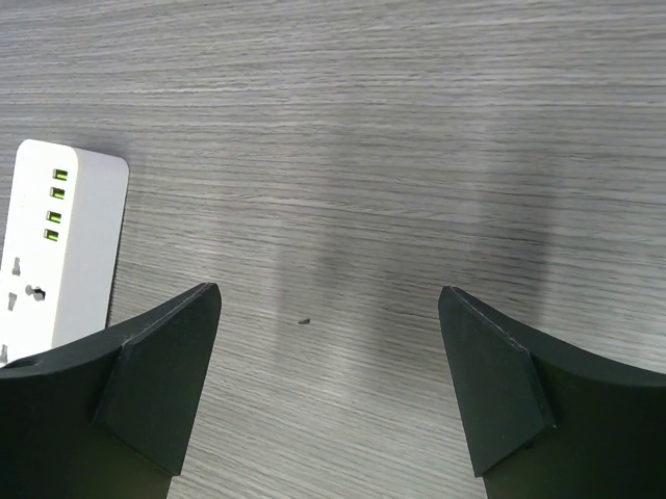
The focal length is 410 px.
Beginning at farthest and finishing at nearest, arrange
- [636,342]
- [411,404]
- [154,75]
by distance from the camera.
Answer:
1. [154,75]
2. [411,404]
3. [636,342]

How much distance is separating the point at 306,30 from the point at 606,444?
18.4 centimetres

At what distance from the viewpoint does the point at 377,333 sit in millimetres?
173

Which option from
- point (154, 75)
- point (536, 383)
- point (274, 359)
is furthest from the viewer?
point (154, 75)

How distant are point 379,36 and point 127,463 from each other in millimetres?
171

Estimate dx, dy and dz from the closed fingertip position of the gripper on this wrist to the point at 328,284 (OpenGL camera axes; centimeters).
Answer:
(0.0, 0.2, -3.2)

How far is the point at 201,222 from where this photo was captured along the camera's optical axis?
0.208 m

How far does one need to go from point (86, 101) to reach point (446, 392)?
9.89 inches

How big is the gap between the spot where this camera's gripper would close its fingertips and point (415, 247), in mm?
44

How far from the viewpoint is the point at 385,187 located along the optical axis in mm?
170

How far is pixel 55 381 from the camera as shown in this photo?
64mm

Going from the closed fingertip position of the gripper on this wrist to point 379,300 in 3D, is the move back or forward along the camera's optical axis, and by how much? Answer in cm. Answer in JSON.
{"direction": "forward", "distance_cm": 2.4}

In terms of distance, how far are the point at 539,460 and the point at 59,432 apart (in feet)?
0.282

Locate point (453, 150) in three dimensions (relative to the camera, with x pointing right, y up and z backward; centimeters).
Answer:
(4.7, 3.9, -16.0)

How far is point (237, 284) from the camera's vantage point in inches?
7.88

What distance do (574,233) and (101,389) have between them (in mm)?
150

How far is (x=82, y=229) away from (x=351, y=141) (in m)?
0.146

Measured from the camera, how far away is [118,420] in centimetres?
8.2

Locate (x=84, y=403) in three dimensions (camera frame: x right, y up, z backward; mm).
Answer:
(-44, -27, -71)

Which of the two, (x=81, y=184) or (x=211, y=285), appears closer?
(x=211, y=285)

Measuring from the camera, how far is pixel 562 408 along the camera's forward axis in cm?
7.1

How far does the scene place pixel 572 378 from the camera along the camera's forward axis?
0.224 ft

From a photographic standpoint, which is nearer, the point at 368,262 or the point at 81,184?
the point at 368,262

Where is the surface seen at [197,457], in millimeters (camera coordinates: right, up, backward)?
(-72, -110, -213)

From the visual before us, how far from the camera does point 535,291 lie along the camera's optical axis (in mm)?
150

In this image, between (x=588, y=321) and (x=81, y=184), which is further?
(x=81, y=184)

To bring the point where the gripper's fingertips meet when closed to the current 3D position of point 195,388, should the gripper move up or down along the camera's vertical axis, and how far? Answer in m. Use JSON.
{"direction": "down", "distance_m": 0.025}
